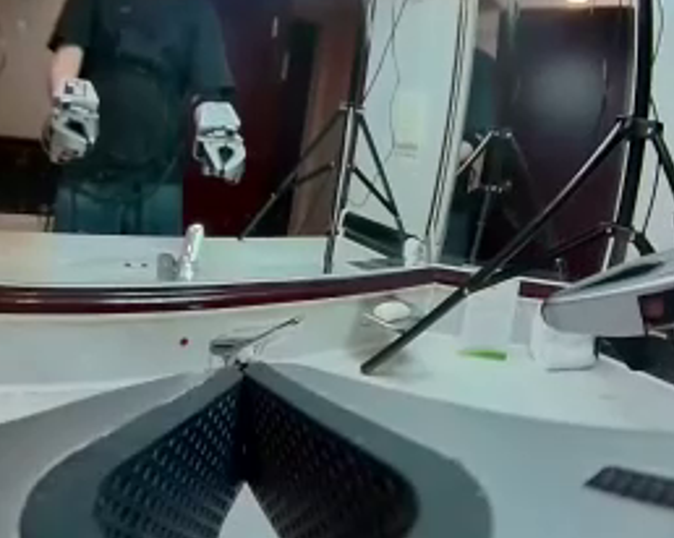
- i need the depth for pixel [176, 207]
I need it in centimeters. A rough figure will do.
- Depth: 110 centimeters.
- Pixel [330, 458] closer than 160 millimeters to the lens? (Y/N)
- Y
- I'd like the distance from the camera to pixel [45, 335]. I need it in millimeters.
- Maybe 366 millimeters.
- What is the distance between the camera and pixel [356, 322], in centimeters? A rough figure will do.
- About 65 centimeters.
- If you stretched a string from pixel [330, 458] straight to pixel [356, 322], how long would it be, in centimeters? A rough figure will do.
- Best guess: 57 centimeters.
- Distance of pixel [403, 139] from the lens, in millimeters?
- Pixel [403, 139] sits about 1103 millimeters away.
